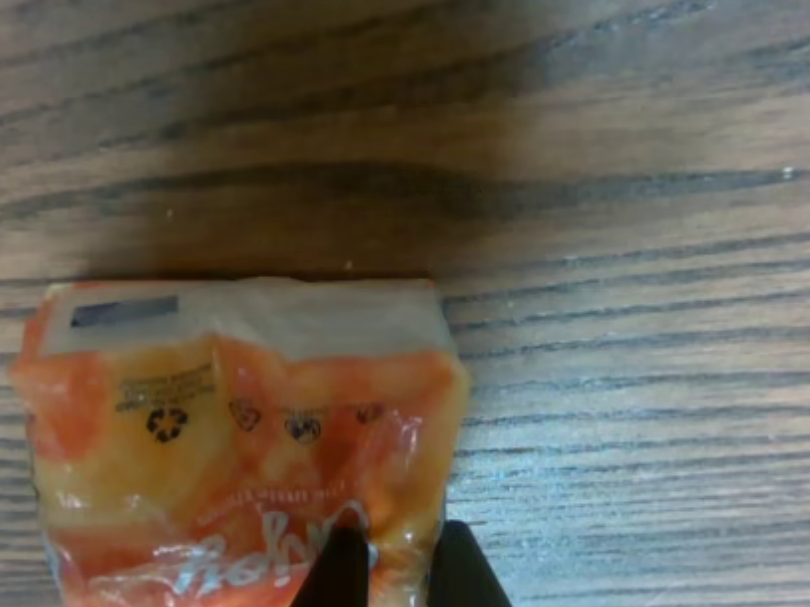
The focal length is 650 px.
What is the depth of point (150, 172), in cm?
8.7
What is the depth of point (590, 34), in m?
0.077
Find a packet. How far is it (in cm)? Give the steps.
Pixel: (247, 404)
Edge pixels: (34, 482), (444, 482)
Apparent size = 444 - 34 = 410 px
True size ≈ 5.6 cm
Depth = focal length * true size / apparent size = 650 * 5.6 / 410 = 8.9 cm
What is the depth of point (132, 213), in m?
0.090
